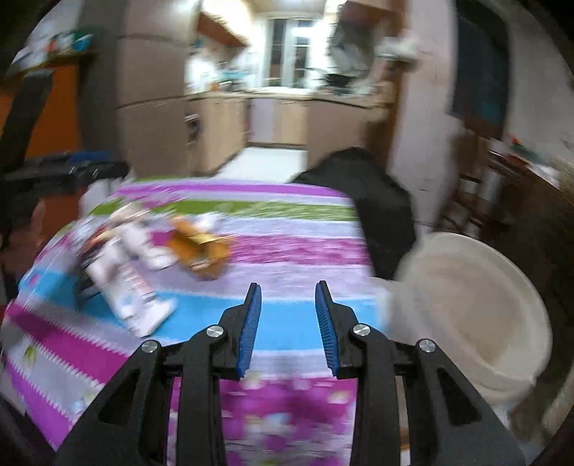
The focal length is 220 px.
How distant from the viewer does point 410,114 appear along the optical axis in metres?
1.06

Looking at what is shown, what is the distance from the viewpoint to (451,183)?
4.185 ft

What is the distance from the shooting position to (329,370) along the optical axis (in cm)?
16.2

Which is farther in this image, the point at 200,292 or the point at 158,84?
the point at 158,84

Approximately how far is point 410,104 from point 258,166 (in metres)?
1.70

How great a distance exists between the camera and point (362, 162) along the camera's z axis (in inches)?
51.01

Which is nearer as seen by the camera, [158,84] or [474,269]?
[474,269]

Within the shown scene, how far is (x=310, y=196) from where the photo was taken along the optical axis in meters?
0.44

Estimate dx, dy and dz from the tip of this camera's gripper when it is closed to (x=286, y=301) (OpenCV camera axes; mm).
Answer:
(-4, 33, 95)

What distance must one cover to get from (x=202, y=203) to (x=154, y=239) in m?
0.13

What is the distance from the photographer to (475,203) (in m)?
0.98

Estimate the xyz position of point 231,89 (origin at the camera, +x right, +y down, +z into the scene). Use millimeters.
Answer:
(-804, -2047, 2491)

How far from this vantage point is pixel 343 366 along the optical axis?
61 mm

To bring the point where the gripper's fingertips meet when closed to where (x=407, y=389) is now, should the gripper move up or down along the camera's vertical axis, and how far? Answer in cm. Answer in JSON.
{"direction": "down", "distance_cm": 1.9}

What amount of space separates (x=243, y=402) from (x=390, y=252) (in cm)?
102.8

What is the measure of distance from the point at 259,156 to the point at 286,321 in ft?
8.90

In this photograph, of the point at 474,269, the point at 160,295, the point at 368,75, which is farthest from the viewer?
the point at 368,75

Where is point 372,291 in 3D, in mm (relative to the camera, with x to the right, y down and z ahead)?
(100, 66, 243)

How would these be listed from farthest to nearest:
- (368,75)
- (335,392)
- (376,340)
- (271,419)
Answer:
(368,75) > (335,392) > (271,419) > (376,340)

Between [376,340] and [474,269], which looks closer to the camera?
[376,340]

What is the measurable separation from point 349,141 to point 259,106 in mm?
1894

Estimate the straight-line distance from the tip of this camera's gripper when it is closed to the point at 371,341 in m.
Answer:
0.07

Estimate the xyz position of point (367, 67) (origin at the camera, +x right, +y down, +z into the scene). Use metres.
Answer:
(0.769, -1.652, 1.576)

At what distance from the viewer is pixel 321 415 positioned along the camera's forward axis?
12.7 centimetres

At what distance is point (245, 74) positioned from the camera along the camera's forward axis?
8.855 ft

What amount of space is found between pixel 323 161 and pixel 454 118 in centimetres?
102.5

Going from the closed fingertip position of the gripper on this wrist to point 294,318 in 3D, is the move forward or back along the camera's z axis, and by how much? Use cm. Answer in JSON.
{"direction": "forward", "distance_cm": 7.8}
